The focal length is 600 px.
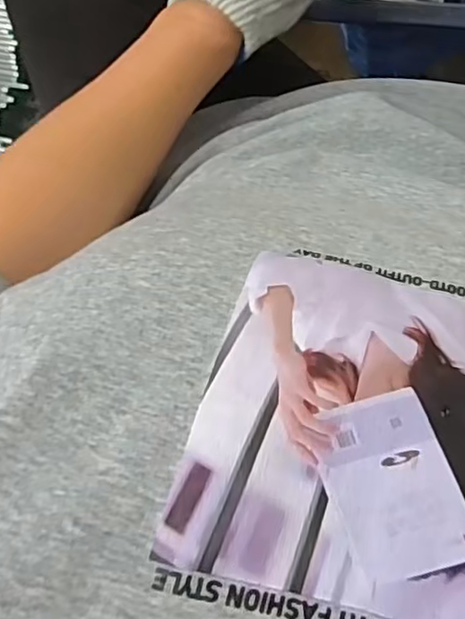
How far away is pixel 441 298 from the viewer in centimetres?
19.5

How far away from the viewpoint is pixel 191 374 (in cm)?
18.6

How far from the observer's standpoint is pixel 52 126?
323mm

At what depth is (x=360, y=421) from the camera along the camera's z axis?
0.166 metres

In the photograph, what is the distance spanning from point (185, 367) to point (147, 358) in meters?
0.012

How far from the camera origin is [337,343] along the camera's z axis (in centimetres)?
17.9

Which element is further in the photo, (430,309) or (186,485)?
(430,309)

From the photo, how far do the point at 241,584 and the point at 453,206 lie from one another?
167mm

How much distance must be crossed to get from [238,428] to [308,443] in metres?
0.019

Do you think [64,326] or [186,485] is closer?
[186,485]

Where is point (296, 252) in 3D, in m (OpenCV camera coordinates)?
(0.023, -0.021, 0.209)

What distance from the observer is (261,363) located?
180 mm

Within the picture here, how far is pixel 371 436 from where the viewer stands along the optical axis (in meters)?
0.164

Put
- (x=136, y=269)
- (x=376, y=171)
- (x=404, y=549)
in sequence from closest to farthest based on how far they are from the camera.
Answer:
(x=404, y=549), (x=136, y=269), (x=376, y=171)

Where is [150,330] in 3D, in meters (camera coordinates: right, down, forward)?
(-0.023, 0.004, 0.195)

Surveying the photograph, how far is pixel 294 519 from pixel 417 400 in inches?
1.72

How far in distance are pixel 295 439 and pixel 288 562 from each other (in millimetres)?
28

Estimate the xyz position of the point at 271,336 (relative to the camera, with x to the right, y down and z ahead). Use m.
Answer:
(0.013, 0.007, 0.185)

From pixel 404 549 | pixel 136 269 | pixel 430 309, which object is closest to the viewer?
pixel 404 549

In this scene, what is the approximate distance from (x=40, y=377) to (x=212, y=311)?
0.166ft

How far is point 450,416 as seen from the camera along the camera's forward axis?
0.162 metres

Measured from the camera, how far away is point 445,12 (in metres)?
0.437

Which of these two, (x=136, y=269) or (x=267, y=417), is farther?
(x=136, y=269)
